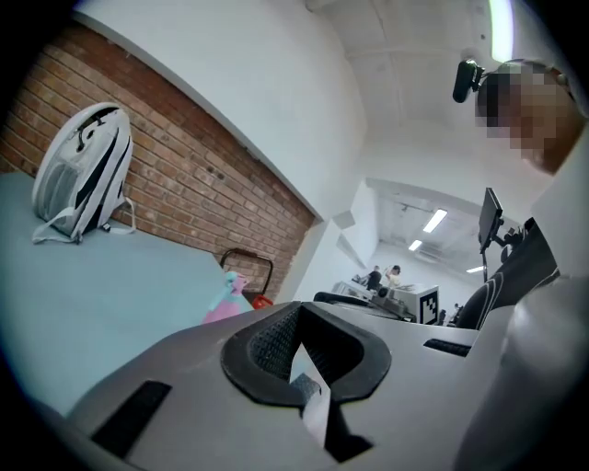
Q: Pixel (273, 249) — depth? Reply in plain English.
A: Pixel (273, 249) has a depth from the camera of 1.26 meters.
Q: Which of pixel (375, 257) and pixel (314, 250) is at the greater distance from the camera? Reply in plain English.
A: Out of pixel (375, 257) and pixel (314, 250), the one further from the camera is pixel (375, 257).
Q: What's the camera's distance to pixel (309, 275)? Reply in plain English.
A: Looking through the camera, pixel (309, 275) is about 1.52 meters away.
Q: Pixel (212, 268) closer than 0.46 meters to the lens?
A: no
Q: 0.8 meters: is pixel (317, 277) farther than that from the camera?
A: yes
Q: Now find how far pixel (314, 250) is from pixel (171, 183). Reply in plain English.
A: A string stretched from pixel (171, 183) to pixel (314, 250) would measure 1.32 meters.
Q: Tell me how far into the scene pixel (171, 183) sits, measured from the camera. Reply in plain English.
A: The distance between the camera and pixel (171, 183) comes out to 0.54 meters.
